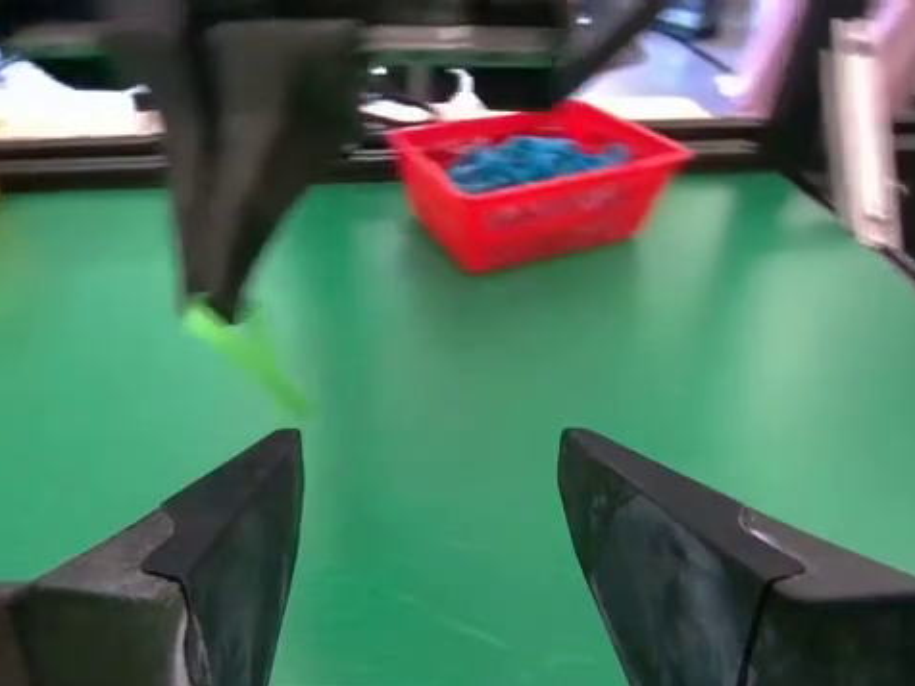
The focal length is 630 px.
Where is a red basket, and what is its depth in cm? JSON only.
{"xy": [531, 221], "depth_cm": 35.5}
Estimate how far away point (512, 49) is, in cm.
16.0
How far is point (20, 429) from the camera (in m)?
0.287
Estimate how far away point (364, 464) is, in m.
0.264
